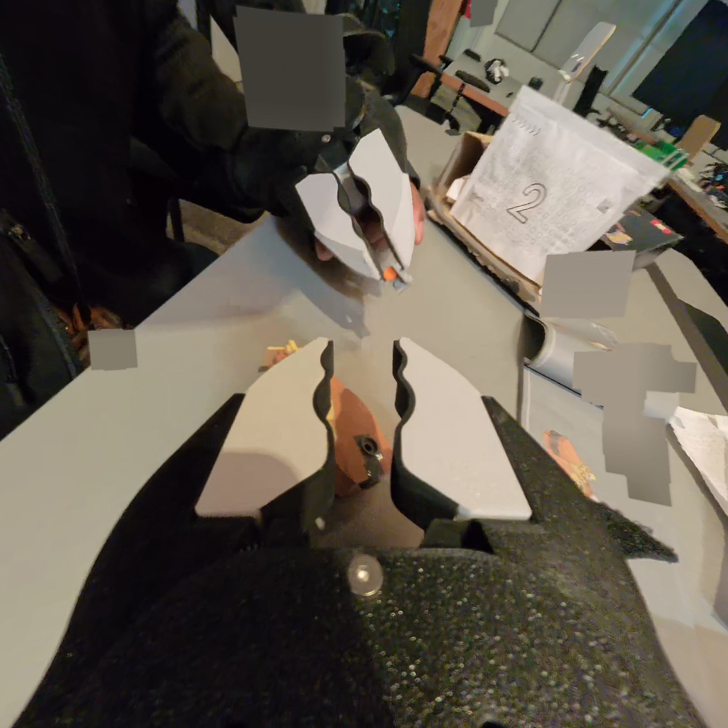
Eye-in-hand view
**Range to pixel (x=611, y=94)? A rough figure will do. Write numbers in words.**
Four hundred ninety-three centimetres

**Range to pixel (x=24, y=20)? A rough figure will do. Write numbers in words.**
Fifteen centimetres

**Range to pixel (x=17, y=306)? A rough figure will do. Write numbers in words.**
Sixteen centimetres

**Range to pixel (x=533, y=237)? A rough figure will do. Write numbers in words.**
Thirty-six centimetres

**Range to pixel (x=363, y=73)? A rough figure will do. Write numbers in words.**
Forty-nine centimetres

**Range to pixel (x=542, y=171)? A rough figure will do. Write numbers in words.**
Thirty-four centimetres

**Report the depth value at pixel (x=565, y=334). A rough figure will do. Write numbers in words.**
Twenty-eight centimetres

